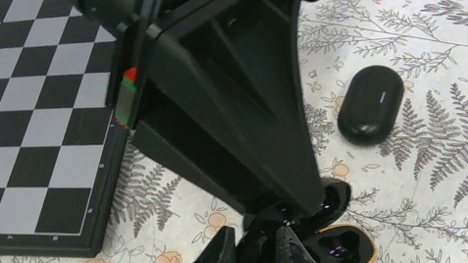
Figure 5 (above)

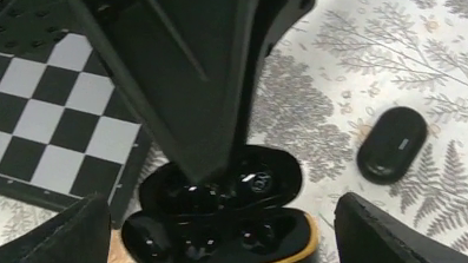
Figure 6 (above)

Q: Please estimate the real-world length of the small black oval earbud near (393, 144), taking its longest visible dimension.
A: 0.066 meters
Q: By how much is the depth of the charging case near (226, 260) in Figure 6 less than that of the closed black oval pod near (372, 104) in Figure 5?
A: 0.146 meters
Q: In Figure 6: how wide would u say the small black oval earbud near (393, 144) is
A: 0.038 meters
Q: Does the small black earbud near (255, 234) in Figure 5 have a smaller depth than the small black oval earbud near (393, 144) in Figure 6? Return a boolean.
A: true
